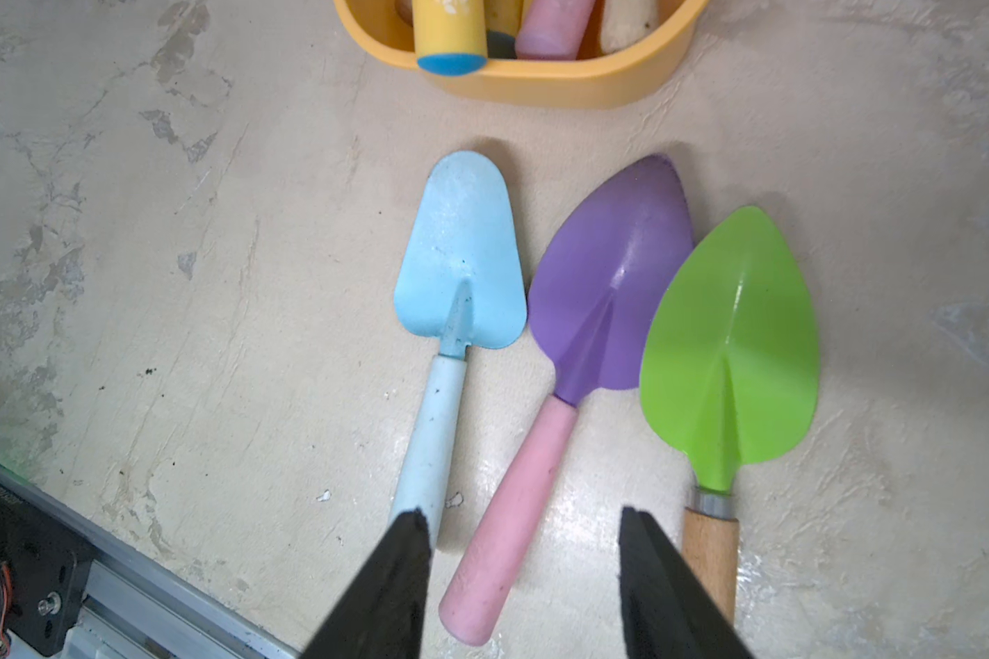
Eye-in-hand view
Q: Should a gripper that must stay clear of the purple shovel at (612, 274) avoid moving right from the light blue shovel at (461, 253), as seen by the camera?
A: yes
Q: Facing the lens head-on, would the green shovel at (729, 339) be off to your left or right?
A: left
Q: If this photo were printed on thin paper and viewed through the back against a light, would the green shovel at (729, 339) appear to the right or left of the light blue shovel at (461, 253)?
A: left
